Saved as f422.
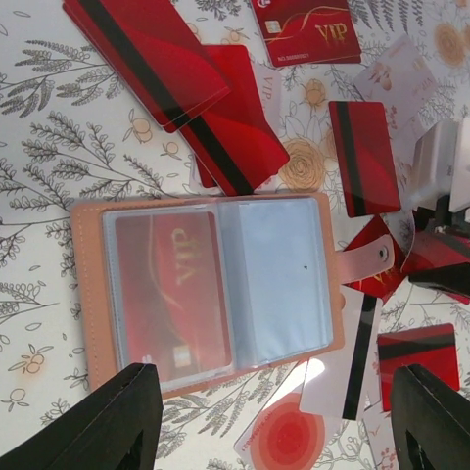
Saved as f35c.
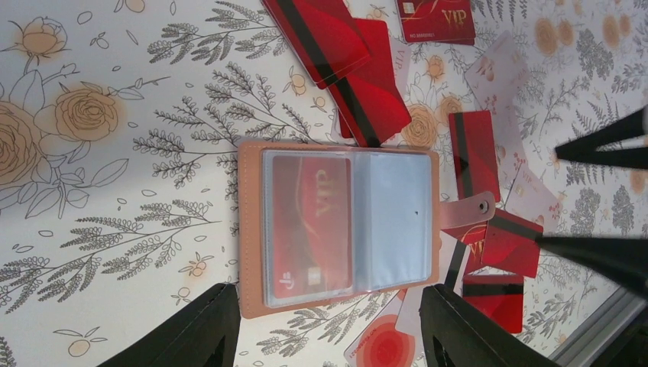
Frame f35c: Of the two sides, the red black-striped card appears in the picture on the right.
